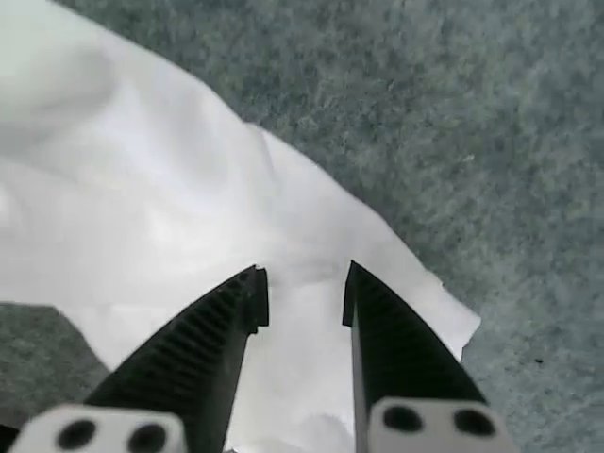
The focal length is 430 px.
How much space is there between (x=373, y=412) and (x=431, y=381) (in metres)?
0.02

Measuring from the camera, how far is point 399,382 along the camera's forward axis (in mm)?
84

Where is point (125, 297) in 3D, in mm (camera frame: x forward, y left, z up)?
(163, 65, -29)

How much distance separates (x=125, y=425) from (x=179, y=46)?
99 mm

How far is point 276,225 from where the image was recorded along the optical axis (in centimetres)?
14.2

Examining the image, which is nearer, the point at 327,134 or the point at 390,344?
the point at 390,344

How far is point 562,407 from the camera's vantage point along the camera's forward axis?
19.8 cm

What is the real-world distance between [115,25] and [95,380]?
0.16 meters

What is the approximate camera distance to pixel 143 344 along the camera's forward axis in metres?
0.10

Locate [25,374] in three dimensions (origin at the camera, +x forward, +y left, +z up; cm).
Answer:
(20.1, 12.7, -7.2)

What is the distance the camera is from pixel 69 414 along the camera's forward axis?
0.235ft

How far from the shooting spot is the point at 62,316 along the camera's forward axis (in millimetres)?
180

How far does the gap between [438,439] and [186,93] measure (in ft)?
0.36

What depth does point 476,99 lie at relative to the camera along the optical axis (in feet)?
0.42

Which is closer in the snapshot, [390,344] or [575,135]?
[390,344]

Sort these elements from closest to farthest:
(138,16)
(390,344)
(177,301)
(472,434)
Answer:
(472,434) → (390,344) → (138,16) → (177,301)

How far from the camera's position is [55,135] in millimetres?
130

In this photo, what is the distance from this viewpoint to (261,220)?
0.14 meters

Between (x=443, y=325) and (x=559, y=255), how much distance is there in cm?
4.8

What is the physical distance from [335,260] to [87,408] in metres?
0.09

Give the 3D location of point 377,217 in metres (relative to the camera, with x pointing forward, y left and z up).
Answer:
(0.149, -0.028, 0.001)

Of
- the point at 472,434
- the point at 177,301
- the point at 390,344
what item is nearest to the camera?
the point at 472,434
